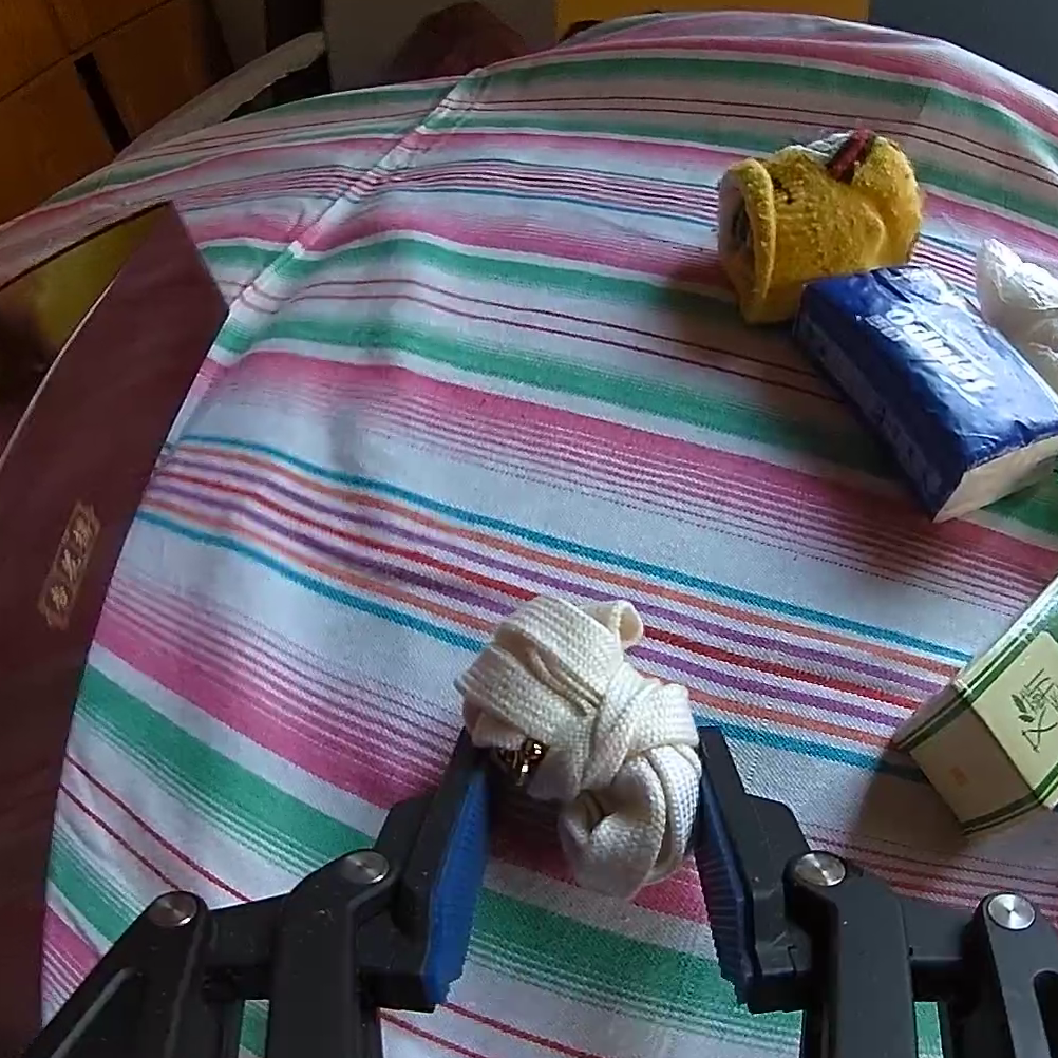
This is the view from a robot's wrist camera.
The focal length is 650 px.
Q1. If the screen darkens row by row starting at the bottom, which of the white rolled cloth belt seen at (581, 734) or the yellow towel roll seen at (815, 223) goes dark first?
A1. The white rolled cloth belt.

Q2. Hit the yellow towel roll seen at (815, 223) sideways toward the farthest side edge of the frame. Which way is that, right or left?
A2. Left.

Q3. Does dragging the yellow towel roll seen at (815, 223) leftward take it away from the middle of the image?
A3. No.

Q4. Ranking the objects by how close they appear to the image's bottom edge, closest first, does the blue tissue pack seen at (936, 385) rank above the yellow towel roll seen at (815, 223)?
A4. Yes.

